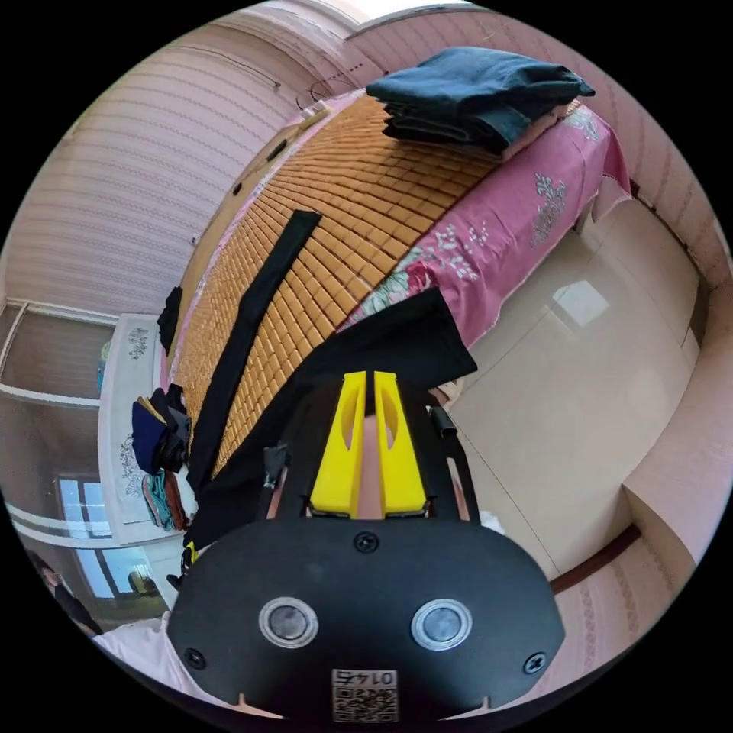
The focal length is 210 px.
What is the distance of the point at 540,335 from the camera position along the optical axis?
0.572 metres

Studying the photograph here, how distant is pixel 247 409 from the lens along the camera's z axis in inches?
16.48

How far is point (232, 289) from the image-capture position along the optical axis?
56.5cm

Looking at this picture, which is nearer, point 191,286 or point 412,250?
point 412,250

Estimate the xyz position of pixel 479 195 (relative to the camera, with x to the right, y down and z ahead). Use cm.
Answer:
(14.8, -23.7, 20.2)

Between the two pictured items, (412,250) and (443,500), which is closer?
(443,500)

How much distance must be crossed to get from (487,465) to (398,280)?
2.222 feet

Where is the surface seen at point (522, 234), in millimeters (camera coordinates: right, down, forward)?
(218, -196, 217)

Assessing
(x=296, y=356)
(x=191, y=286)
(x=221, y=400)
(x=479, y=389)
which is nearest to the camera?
(x=296, y=356)

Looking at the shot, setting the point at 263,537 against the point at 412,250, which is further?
the point at 412,250

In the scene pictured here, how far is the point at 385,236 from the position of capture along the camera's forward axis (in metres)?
0.270

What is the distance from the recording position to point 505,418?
0.617 m

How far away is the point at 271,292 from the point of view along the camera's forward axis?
395 millimetres

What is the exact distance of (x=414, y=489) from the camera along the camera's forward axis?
6.2 cm

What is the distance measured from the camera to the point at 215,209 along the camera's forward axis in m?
1.189

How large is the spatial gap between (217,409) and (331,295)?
441mm

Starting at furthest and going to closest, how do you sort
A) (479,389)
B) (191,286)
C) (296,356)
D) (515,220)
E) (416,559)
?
1. (191,286)
2. (479,389)
3. (296,356)
4. (515,220)
5. (416,559)

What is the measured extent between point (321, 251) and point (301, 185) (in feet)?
1.098

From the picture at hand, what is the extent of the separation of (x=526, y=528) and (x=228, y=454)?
3.236 feet

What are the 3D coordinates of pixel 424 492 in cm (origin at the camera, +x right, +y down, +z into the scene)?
(1.8, 3.8, 6.0)

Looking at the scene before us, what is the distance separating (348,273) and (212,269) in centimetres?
89.8

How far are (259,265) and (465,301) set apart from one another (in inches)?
19.37

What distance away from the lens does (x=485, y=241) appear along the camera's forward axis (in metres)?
0.220
